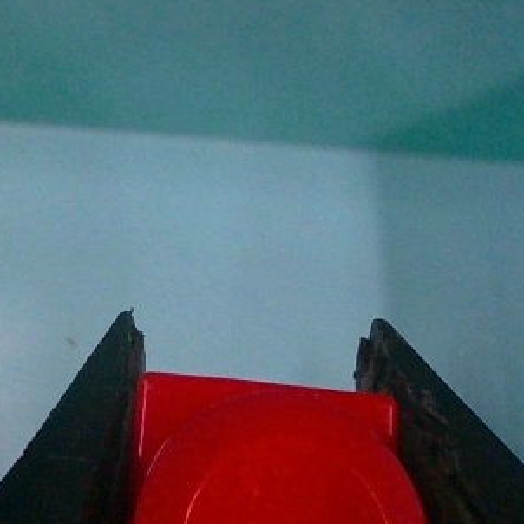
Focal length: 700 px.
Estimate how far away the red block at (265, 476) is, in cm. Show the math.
True size: about 2.8 cm
Edges: (132, 476), (406, 476)
Size in the image = 406 - 132 = 274 px
Depth = focal length * true size / size in the image = 700 * 2.8 / 274 = 7.2 cm
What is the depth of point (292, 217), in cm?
18.1
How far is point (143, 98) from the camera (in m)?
0.179
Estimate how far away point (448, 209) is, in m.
0.181
